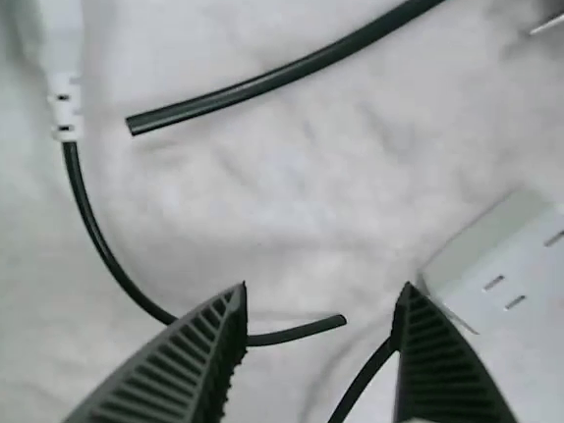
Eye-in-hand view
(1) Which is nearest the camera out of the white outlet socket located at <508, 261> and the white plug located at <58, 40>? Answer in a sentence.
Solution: Of the white outlet socket located at <508, 261> and the white plug located at <58, 40>, nearest the camera position is the white plug.
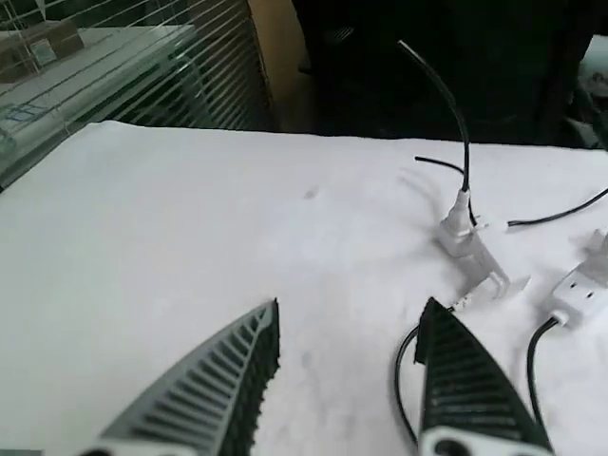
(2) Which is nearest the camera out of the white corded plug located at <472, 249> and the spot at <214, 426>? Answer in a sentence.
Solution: Of the white corded plug located at <472, 249> and the spot at <214, 426>, nearest the camera position is the spot at <214, 426>.
